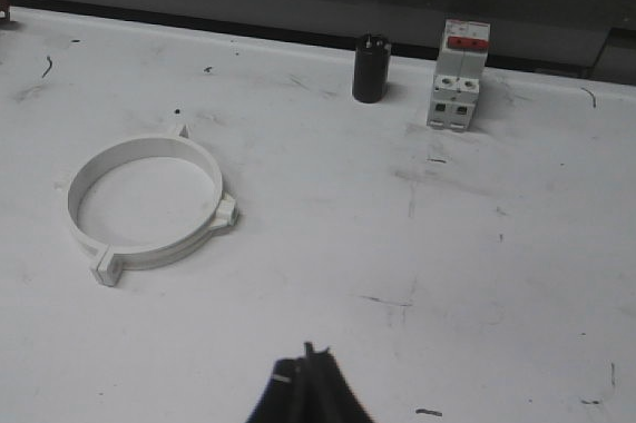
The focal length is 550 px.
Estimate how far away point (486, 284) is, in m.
0.39
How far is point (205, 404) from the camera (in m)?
0.34
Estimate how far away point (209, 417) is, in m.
0.33
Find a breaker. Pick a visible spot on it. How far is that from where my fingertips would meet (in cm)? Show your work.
Where the fingertips would meet: at (311, 399), depth ≈ 11.7 cm
Breaker: at (465, 39), depth ≈ 43.0 cm
Ahead = object depth - fingertip depth = 43.0 - 11.7 = 31.3 cm
Right of the fingertips ≈ 12.8 cm
Down from the fingertips ≈ -19.5 cm
Total distance = √(ahead² + right² + down²) = √(31.3² + 12.8² + (-19.5)²) = 39.0 cm
